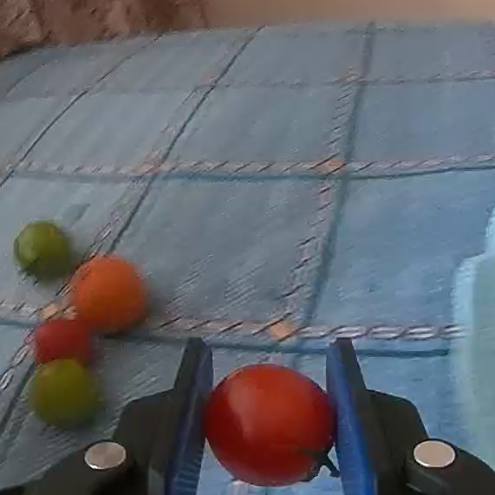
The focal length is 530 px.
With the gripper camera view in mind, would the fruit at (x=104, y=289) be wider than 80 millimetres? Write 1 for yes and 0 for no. 0
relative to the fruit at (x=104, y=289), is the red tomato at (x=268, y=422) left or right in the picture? Right.
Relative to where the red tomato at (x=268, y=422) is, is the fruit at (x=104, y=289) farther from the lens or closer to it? Farther.
